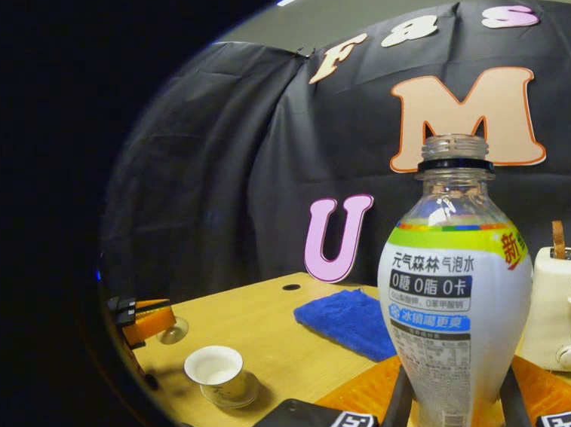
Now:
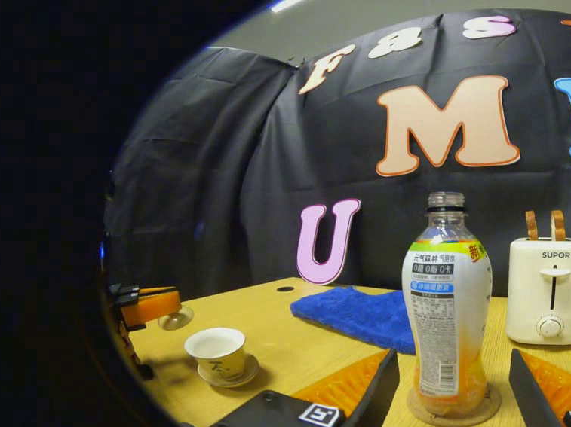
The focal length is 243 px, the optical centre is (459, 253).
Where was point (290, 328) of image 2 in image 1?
[293, 338]
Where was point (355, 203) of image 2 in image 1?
[368, 199]
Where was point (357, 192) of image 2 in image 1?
[369, 187]
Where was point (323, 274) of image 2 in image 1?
[332, 272]
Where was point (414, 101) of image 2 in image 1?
[431, 92]
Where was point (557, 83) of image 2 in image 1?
out of view
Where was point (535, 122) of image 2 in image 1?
[562, 119]
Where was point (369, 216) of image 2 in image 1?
[382, 214]
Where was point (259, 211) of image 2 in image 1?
[269, 203]
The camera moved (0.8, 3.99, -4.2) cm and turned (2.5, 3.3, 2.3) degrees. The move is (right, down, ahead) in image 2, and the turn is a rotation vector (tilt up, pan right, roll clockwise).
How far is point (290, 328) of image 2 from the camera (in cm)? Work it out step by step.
Same point in image 1: (293, 338)
Lens distortion: too large to triangulate
Depth ≈ 36.0 cm
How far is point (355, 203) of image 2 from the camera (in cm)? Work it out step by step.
Same point in image 1: (368, 199)
Lens distortion: too large to triangulate
Depth ≈ 76.9 cm
